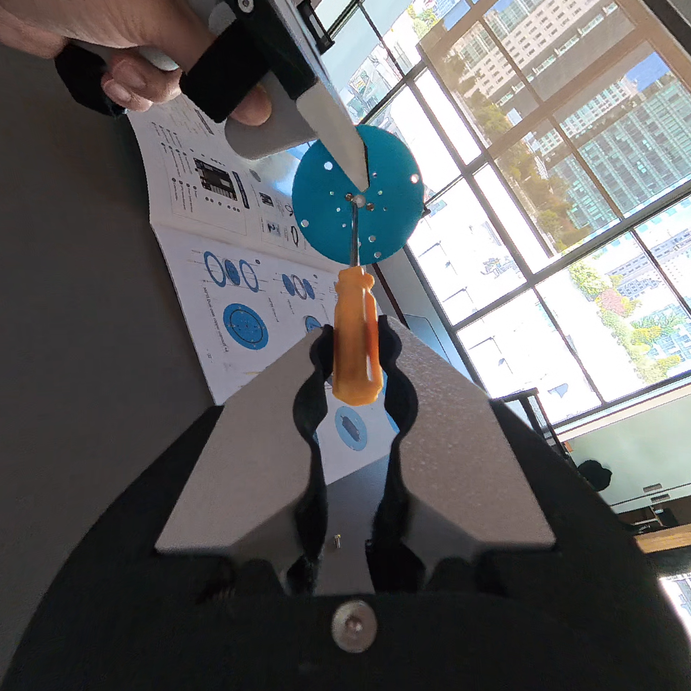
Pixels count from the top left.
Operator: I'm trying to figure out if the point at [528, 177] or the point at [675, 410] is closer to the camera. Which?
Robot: The point at [675, 410]
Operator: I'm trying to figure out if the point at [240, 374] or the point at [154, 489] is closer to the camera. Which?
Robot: The point at [154, 489]
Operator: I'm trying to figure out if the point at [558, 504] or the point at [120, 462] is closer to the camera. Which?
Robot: The point at [558, 504]
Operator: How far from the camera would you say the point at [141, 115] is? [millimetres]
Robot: Roughly 309 mm
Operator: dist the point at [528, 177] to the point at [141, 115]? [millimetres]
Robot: Roughly 3750 mm
